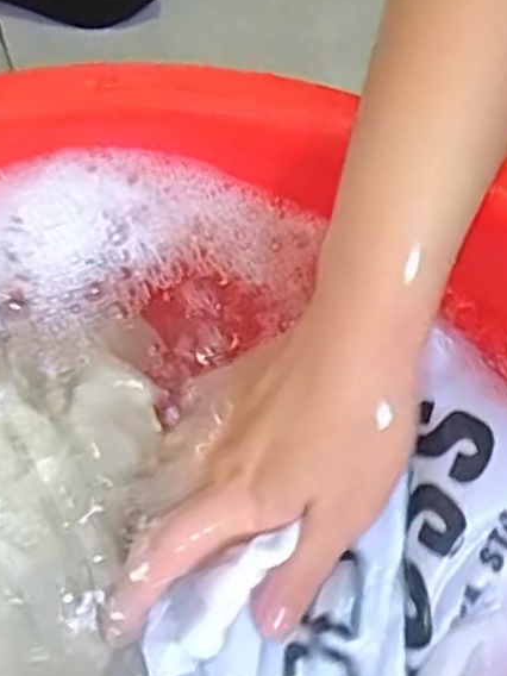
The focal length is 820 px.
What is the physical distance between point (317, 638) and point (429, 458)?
76 mm

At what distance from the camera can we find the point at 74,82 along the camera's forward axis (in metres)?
0.355

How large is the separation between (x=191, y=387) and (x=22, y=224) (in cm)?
9.8

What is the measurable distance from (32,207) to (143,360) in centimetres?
7.9

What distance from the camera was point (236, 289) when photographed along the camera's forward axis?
0.357m

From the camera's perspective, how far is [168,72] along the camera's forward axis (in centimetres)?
35.5

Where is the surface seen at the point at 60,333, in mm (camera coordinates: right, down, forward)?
(-78, -4, 347)

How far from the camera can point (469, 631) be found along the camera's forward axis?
306 mm

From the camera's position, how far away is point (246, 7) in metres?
0.597

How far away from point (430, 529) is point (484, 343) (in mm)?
84

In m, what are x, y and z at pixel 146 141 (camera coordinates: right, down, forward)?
(-0.048, -0.089, 0.364)

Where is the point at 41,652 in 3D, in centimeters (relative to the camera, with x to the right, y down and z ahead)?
(-7.1, 10.4, 30.5)

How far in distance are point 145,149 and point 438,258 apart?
0.149 meters

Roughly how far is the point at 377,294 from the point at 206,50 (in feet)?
1.160

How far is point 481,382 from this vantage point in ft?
1.114

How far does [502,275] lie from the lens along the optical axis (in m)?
0.350

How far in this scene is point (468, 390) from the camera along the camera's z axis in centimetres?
33.3

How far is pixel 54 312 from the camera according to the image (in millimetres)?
346
